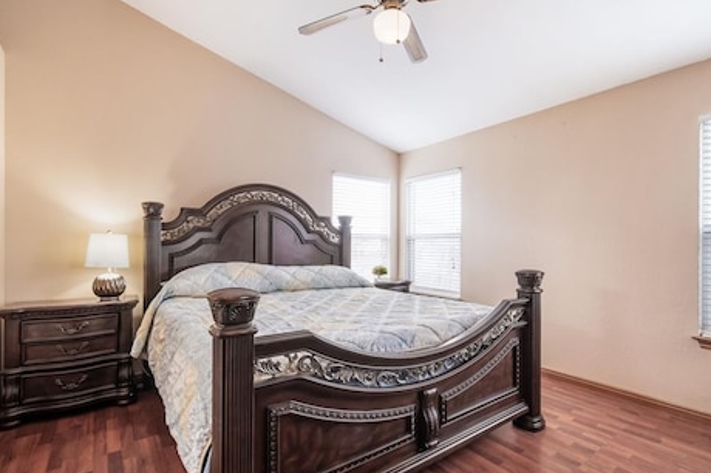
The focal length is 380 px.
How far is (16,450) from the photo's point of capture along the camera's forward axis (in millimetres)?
2220

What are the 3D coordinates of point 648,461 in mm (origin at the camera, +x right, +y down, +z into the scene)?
(1596, 1224, 1936)

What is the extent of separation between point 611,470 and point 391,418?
123 centimetres

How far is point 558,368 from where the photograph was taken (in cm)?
322

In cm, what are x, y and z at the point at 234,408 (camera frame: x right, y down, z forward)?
(-39, 56, 124)

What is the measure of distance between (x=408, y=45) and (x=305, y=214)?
221 centimetres

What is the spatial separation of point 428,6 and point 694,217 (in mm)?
2282

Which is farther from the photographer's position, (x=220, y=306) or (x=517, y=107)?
(x=517, y=107)

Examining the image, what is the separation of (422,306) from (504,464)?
1019 millimetres

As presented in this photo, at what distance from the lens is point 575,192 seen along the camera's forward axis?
310cm

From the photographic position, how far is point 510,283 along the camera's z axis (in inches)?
141

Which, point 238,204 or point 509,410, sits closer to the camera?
point 509,410

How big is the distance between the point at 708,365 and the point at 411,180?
3.28 metres

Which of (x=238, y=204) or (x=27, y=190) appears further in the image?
(x=238, y=204)

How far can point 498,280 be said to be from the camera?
3.71m

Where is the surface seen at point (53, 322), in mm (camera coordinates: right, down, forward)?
(-2013, 581, 2637)

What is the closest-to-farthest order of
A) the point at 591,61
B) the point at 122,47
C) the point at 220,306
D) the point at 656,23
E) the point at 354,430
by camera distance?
the point at 220,306 < the point at 354,430 < the point at 656,23 < the point at 591,61 < the point at 122,47

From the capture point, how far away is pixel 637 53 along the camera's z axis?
248cm

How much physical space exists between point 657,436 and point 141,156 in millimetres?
4289

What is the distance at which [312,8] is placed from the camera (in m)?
2.79

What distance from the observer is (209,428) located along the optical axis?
4.46 feet

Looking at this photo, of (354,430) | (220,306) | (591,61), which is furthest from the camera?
(591,61)

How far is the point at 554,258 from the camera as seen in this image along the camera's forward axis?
324 centimetres
